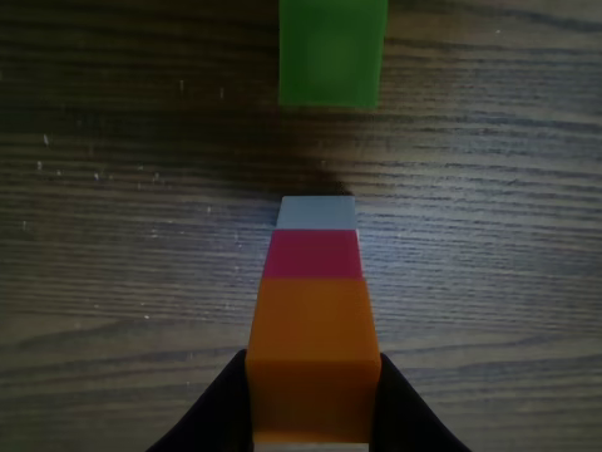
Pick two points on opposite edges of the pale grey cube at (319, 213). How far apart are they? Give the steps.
True span ~ 2.5 cm
Edge pixels: (279, 213), (355, 213)
Span in the image = 355 - 279 = 76 px
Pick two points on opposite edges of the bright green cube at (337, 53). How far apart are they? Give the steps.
True span ~ 2.5 cm
Edge pixels: (280, 53), (381, 53)
Span in the image = 381 - 280 = 101 px
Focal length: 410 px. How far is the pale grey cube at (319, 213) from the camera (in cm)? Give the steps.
Distance from the camera = focal length * true span / span in the image = 410 * 2.5 / 76 = 13.5 cm
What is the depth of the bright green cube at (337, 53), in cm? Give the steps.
Distance from the camera = focal length * true span / span in the image = 410 * 2.5 / 101 = 10.1 cm
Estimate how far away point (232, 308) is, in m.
0.169
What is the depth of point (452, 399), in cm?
19.0
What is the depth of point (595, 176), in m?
0.139
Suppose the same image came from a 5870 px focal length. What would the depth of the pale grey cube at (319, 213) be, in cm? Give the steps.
Distance from the camera = focal length * true span / span in the image = 5870 * 2.5 / 76 = 193.1 cm
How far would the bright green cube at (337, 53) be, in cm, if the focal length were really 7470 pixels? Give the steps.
Distance from the camera = focal length * true span / span in the image = 7470 * 2.5 / 101 = 184.9 cm
